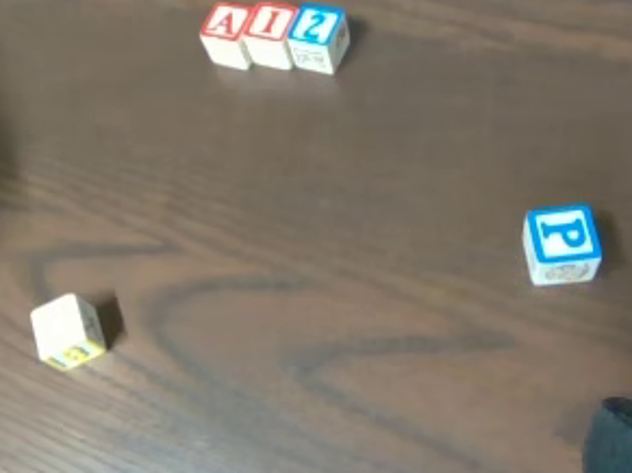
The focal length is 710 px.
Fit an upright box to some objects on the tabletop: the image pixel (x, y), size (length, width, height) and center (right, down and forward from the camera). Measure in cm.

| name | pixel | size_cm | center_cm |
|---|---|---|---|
| white cube block | [561, 246] | [3.3, 3.2, 3.1] | [12.2, 0.7, 37.5] |
| white cube block | [68, 330] | [3.5, 3.4, 3.2] | [-14.1, 5.8, 40.3] |
| white cube block | [318, 40] | [3.2, 3.1, 3.2] | [0.4, -12.5, 45.6] |
| white cube block | [263, 40] | [3.3, 2.7, 3.2] | [-2.6, -13.1, 46.5] |
| white cube block | [220, 35] | [3.3, 3.0, 3.2] | [-5.6, -13.4, 47.2] |

